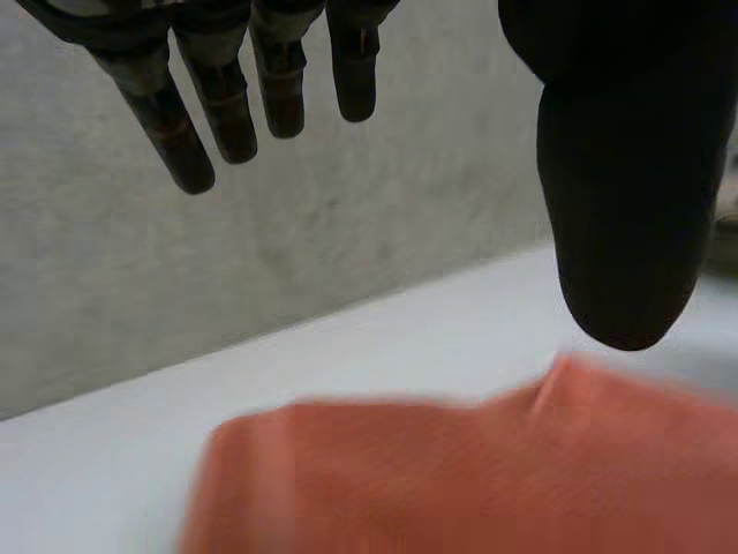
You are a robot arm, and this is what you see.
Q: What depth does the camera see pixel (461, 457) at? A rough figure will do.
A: Roughly 12 in.
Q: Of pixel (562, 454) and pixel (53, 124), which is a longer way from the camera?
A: Pixel (53, 124).
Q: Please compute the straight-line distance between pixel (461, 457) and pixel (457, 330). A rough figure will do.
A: Roughly 10 in.
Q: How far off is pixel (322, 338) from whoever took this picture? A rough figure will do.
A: Roughly 24 in.
